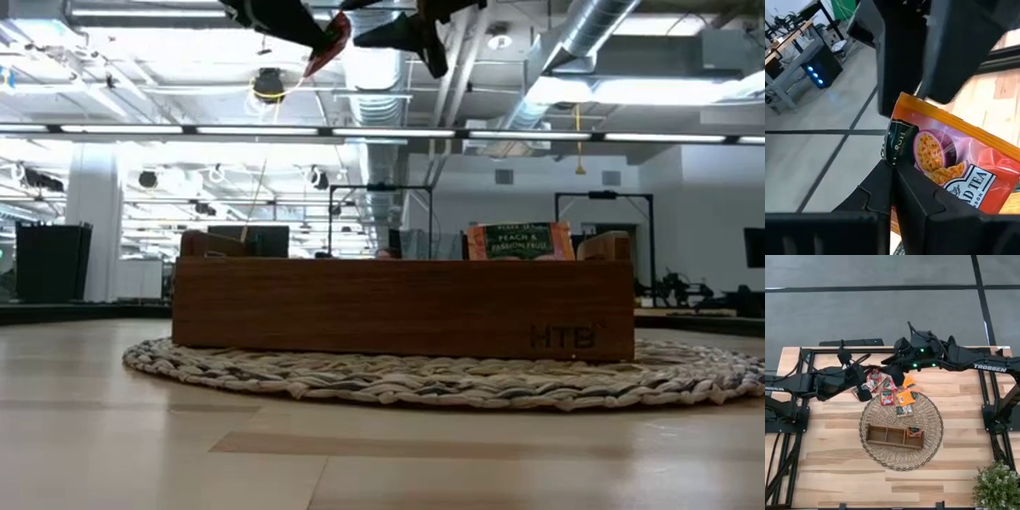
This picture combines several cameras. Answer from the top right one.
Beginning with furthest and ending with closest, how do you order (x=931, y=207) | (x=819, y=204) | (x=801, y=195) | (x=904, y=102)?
(x=801, y=195)
(x=819, y=204)
(x=904, y=102)
(x=931, y=207)

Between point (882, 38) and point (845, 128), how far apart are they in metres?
2.312

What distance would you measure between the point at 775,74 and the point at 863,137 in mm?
1975

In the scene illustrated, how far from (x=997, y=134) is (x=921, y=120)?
1.364 feet

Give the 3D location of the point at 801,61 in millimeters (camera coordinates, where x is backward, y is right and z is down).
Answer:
(-3317, -1350, -988)

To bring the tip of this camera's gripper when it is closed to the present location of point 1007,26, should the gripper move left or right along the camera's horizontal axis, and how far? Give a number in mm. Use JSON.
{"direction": "right", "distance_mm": 42}

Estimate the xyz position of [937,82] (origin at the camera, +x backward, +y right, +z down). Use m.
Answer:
(-0.086, 0.016, -0.016)

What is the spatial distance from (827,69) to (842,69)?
1.164 feet

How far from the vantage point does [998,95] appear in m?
0.550

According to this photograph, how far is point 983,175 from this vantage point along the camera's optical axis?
10.7 centimetres

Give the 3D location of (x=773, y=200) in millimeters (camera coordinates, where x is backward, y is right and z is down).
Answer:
(-2081, -1133, 701)

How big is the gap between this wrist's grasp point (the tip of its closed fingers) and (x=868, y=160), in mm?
1803

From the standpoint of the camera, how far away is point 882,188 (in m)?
0.074

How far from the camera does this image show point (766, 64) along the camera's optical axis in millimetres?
3028

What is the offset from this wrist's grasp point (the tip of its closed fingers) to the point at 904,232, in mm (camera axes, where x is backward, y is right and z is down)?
(26, 4, 18)

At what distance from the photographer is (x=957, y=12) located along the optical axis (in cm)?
8.1

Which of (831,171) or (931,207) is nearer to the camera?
(931,207)

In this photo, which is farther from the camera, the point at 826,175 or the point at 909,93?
the point at 826,175

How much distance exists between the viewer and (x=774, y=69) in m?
3.200

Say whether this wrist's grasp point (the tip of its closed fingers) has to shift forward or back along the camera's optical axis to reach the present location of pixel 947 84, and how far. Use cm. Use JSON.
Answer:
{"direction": "back", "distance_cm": 2.3}

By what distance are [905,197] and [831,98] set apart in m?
3.172

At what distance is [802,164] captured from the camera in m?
2.292

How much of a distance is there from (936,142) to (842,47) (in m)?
4.157

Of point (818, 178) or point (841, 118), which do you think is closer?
point (818, 178)

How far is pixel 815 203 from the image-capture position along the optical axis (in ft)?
5.951

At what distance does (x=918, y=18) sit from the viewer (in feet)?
0.472

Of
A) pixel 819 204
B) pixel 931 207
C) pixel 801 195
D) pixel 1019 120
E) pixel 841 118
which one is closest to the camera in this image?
pixel 931 207
